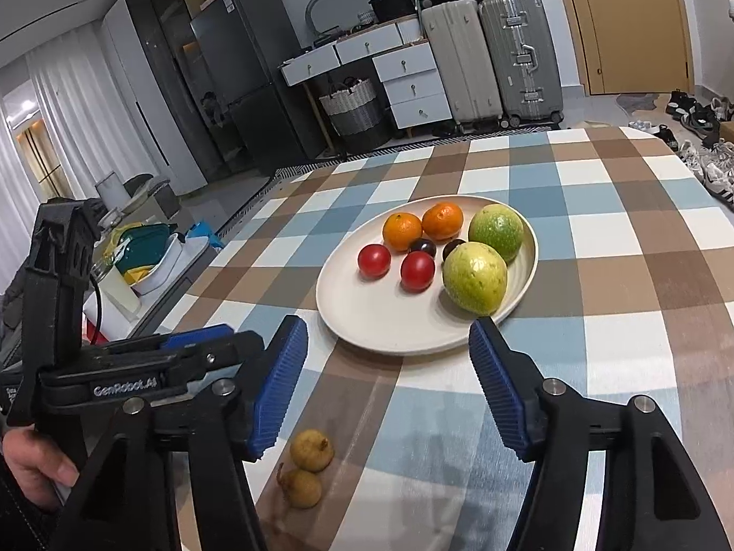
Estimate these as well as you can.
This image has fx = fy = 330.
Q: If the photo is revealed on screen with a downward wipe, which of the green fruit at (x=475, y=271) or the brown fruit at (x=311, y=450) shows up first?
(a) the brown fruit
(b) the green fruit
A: (b) the green fruit
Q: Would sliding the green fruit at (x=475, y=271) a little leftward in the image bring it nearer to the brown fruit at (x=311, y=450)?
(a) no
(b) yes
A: (b) yes
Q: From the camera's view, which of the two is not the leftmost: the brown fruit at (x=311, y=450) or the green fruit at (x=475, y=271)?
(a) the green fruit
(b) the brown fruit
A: (a) the green fruit
